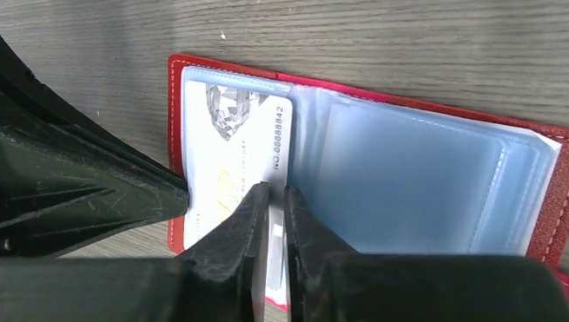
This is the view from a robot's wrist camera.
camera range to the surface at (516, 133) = 11 cm
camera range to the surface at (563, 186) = 11 cm
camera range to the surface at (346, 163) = 14 cm
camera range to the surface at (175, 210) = 17 cm
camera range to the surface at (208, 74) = 16 cm
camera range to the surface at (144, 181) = 16 cm
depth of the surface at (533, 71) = 10 cm
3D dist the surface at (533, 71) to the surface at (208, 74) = 12 cm
